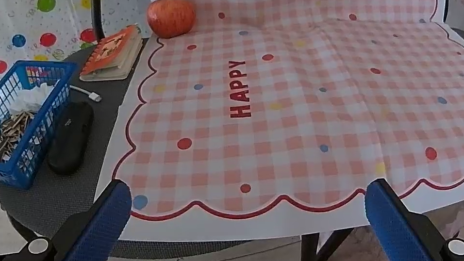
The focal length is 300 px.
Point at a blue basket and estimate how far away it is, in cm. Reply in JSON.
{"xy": [13, 122], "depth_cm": 26.9}
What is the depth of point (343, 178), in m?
0.268
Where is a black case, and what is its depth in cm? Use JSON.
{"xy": [72, 132], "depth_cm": 29.1}
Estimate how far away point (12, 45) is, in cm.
59.5
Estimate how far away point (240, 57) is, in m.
0.414
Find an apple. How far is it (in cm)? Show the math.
Pixel: (171, 16)
Endpoints: (146, 21), (196, 15)
Size in the image = sqrt((196 - 146)^2 + (21 - 15)^2) = 50 px
Physical size: about 8.3 cm
Depth = focal length * physical size / size in the image = 300 * 8.3 / 50 = 49.8 cm
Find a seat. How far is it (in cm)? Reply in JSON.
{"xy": [59, 197], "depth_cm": 25.0}
